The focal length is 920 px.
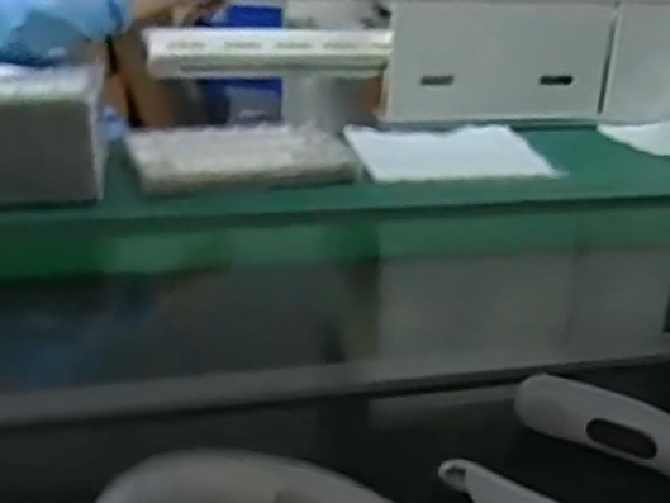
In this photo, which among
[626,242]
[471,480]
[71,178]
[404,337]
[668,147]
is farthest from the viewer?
[404,337]

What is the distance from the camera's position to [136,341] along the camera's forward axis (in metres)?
1.595

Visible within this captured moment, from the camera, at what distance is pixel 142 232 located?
1495 mm

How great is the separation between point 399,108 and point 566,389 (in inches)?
37.04

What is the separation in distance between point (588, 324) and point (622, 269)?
0.147 meters

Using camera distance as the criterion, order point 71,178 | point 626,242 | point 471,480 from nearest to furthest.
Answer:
point 471,480
point 71,178
point 626,242

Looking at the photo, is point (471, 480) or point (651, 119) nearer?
point (471, 480)

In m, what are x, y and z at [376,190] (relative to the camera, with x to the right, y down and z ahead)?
(0.064, -0.092, 1.400)

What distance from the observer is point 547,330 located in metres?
1.930

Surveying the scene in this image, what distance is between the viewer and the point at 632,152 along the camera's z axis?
1.639m

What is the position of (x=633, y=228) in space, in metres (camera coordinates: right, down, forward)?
(0.573, -0.044, 1.740)

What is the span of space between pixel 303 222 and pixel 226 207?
29.1 cm

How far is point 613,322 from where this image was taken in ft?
6.222

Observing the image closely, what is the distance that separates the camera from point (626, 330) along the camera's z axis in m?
1.897

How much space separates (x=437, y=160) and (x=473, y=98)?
6.69 inches

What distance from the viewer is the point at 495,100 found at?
65.40 inches

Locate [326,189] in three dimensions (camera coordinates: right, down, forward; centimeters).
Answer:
(-1.2, -9.2, 138.4)

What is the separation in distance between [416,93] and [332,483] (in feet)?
3.615

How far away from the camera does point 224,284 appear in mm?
1643

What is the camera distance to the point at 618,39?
1.657m

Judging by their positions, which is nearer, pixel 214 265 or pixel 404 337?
pixel 214 265

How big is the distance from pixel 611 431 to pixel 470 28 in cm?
101.3

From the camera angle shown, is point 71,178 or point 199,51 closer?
point 71,178
